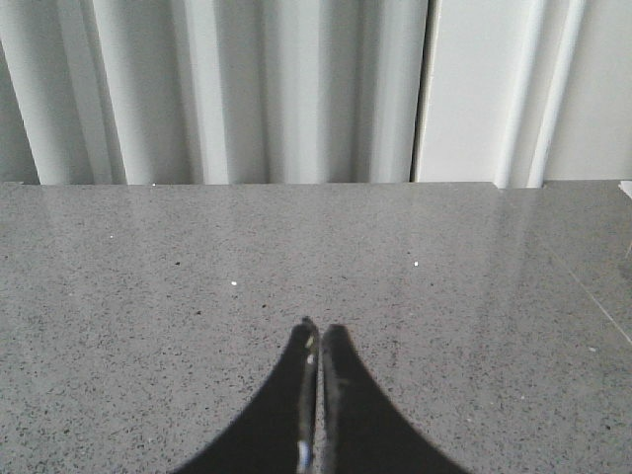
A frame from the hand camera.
Euclidean distance the surface at (15,197) to the surface at (155,213): 20.7 cm
lens-to-surface at (605,123) distance: 68.3 cm
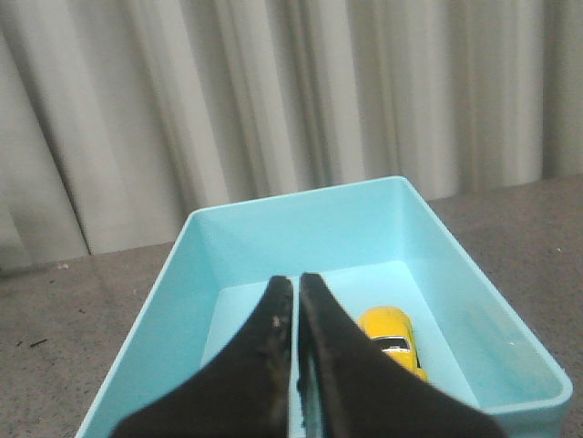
Euclidean distance the surface at (309,132) to the surface at (505,179): 31.4 cm
lens-to-surface at (505,179) distance: 70.3 cm
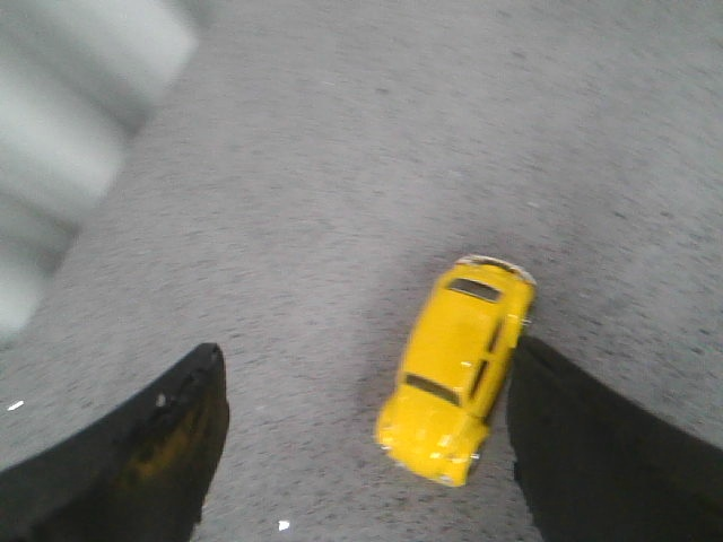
Euclidean distance the surface at (386,509) to the surface at (287,27): 34.3 cm
lens-to-surface at (287,27) distance: 42.9 cm
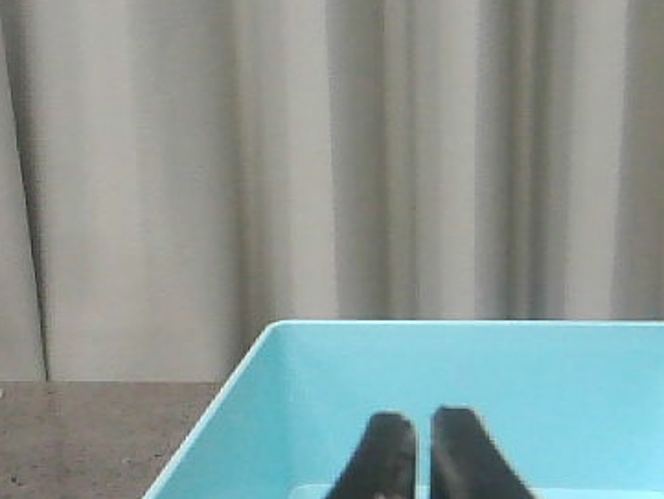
Euclidean distance the surface at (245,46) to the surface at (532,10): 21.6 cm
lens-to-surface at (295,418) distance: 53.8 cm
